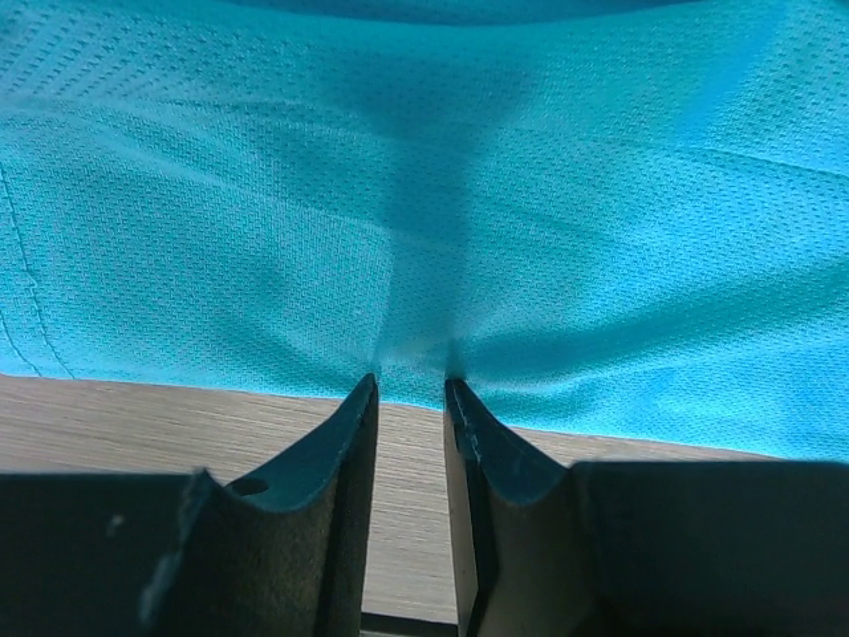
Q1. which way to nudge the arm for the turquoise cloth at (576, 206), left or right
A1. right

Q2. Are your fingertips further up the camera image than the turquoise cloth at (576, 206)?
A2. no

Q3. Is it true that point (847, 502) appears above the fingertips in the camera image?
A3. no

